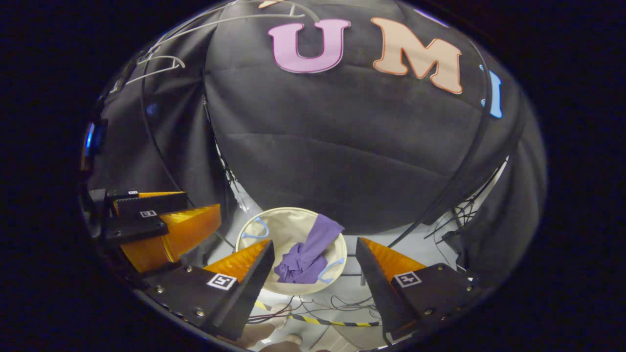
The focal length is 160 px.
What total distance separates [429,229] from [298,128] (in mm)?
1260

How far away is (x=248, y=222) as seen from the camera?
0.536m

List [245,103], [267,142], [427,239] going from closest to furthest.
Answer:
[245,103] < [267,142] < [427,239]

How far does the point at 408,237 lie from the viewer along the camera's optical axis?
937 millimetres

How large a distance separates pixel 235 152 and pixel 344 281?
3.101ft

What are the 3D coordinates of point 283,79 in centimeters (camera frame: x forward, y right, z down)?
(44.0, -10.6, -39.9)

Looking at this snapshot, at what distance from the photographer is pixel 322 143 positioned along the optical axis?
579mm

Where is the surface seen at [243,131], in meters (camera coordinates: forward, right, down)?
(0.596, -0.300, -0.237)

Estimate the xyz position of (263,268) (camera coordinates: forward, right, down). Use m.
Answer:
(0.109, -0.043, 0.086)

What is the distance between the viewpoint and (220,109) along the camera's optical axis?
532mm

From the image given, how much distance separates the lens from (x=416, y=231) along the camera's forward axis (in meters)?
0.969

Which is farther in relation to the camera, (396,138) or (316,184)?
(316,184)

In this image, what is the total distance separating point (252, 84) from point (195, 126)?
352 mm

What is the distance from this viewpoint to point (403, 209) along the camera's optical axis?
2.354ft

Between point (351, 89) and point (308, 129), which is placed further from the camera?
point (308, 129)

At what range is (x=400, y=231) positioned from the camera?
3.244 feet

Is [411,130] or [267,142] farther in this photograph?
[267,142]

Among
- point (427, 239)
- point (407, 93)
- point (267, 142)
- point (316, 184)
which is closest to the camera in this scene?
point (407, 93)

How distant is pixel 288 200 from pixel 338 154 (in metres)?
0.424

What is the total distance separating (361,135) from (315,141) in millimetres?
174

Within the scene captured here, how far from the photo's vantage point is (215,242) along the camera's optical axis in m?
0.840

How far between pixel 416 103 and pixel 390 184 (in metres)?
0.399

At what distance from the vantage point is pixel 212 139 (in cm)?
67.2
